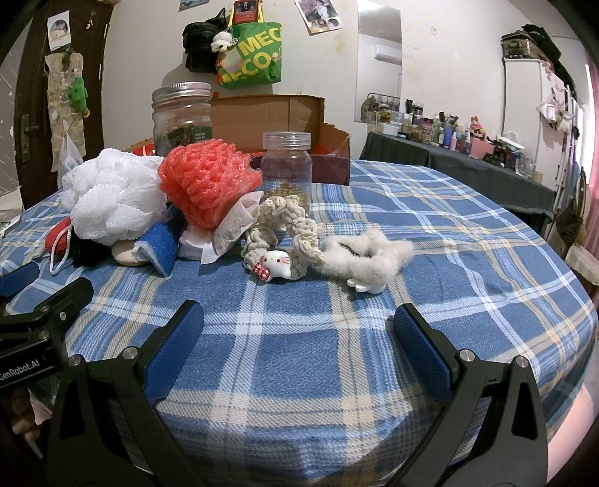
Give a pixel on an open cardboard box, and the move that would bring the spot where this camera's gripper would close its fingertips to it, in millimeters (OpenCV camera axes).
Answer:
[269, 120], offset (-65, -307, 345)

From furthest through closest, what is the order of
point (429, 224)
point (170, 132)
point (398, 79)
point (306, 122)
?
1. point (398, 79)
2. point (306, 122)
3. point (429, 224)
4. point (170, 132)

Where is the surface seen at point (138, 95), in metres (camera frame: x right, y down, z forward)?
(-1.044, -0.941, 1.025)

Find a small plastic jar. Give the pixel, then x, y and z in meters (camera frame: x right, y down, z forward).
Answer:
(286, 164), at (-0.008, -0.058, 0.174)

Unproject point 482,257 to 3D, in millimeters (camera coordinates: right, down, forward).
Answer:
(160, 16, 153)

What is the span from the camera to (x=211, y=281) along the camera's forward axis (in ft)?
0.43

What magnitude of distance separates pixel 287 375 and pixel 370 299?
64mm

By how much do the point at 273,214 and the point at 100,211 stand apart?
0.12 meters

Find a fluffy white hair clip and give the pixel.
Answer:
(367, 255)

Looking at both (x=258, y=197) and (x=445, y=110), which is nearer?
(x=258, y=197)

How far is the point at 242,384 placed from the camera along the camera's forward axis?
7.4cm

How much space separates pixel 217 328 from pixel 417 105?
51.48 inches

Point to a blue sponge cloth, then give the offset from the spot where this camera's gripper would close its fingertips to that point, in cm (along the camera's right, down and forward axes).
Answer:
(159, 243), offset (-8.7, -3.4, -0.3)

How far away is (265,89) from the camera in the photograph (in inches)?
43.81

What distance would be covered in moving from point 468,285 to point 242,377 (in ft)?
0.49

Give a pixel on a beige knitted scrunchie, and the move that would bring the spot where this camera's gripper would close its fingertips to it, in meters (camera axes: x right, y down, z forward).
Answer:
[280,231], offset (-0.011, -0.041, 0.014)

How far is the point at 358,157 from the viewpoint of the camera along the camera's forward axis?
133.3cm

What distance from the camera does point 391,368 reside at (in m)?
0.08

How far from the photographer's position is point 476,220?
0.748 feet

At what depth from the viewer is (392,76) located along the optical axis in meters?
1.06

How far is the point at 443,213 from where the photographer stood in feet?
0.77

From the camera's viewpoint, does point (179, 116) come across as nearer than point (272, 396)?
No
